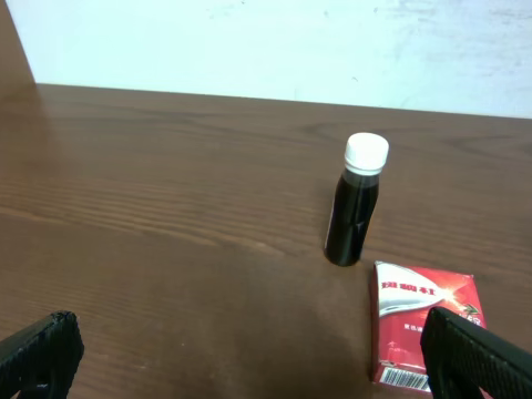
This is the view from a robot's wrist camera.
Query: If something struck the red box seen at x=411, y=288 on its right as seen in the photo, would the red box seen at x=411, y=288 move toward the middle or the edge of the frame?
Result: The middle.
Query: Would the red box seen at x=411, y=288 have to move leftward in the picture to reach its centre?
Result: Yes.
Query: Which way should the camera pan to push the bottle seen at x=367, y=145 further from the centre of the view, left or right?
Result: Left.
